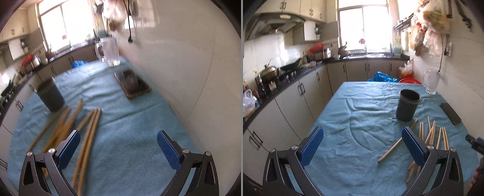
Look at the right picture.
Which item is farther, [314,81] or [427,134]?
[314,81]

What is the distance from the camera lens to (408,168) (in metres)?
0.175

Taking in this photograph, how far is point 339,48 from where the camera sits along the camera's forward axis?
5.284 ft

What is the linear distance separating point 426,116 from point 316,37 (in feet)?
6.964

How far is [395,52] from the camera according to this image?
1.612 m

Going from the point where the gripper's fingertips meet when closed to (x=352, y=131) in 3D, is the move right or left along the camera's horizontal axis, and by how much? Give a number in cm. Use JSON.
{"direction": "left", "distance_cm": 3.4}

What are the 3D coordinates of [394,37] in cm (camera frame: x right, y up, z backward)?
(64.9, 127.6, -149.5)

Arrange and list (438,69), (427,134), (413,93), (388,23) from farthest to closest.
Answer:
1. (388,23)
2. (438,69)
3. (413,93)
4. (427,134)

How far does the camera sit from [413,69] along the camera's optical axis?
1.187 metres

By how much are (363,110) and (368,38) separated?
1911 mm

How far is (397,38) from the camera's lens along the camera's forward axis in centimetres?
143.4

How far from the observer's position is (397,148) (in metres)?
0.234

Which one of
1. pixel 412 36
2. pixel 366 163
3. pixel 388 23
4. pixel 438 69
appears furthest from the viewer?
pixel 388 23

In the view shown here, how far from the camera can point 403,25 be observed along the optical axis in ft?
3.294

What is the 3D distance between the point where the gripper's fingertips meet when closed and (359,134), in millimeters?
178

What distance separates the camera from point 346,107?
0.419 m

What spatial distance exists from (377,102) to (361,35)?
74.90 inches

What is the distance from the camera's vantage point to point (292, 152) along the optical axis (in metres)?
0.053

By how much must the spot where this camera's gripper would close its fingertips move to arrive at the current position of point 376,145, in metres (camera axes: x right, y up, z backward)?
(0.039, -0.100, -0.122)

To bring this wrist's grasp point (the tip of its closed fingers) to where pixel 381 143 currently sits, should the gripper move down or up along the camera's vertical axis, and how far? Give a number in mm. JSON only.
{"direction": "down", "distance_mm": 95}

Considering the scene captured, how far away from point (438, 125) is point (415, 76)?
1043 millimetres

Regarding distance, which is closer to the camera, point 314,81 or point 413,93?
point 413,93

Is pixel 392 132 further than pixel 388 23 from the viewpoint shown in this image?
No

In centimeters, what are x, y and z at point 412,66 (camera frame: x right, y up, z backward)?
(75.2, 51.6, -119.9)

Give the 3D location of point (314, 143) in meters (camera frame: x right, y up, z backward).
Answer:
(-0.053, -0.048, -0.084)

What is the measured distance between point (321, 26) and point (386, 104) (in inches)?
89.13

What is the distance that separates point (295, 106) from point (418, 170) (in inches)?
43.79
